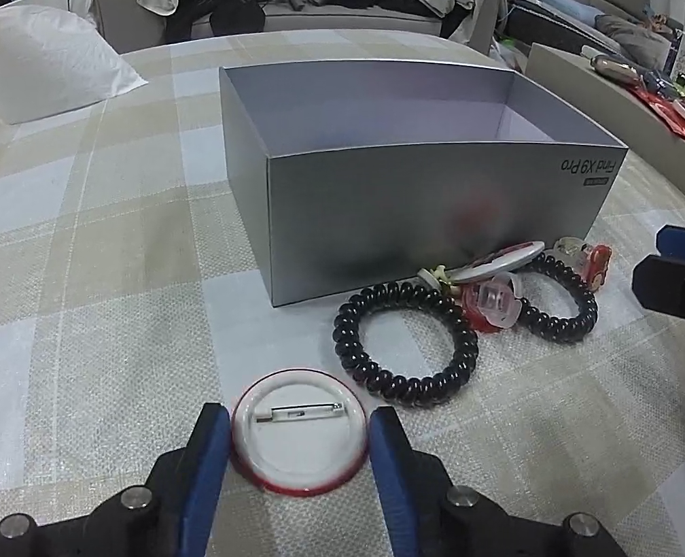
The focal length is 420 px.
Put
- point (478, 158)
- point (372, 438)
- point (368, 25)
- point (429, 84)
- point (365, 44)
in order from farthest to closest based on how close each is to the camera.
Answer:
1. point (368, 25)
2. point (365, 44)
3. point (429, 84)
4. point (478, 158)
5. point (372, 438)

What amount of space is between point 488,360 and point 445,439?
0.039 metres

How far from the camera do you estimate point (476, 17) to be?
3.934 feet

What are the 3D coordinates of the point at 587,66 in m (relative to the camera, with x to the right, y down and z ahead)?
(0.327, -0.282, 0.430)

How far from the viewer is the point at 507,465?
119mm

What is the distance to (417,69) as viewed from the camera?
208mm

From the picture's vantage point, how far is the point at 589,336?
0.535 feet

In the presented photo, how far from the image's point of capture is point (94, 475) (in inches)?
3.93

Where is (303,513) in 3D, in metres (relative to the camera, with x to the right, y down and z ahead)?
(-0.010, 0.065, 0.103)

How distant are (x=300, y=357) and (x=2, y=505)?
116mm

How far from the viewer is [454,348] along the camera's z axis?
15.1 cm

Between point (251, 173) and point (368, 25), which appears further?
point (368, 25)

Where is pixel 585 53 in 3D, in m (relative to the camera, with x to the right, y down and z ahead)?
(0.389, -0.359, 0.508)

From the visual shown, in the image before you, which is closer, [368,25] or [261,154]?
[261,154]

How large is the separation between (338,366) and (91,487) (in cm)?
9.0

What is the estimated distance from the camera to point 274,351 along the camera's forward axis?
0.141 meters

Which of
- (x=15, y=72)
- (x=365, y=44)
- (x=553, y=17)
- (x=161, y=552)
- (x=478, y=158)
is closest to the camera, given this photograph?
(x=161, y=552)

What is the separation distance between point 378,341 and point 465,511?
83 millimetres

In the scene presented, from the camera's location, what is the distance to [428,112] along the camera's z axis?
0.230m

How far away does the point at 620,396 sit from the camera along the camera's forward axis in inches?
5.58

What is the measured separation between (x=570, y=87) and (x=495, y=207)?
0.402 meters

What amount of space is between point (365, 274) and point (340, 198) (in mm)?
40

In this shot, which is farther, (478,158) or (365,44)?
(365,44)
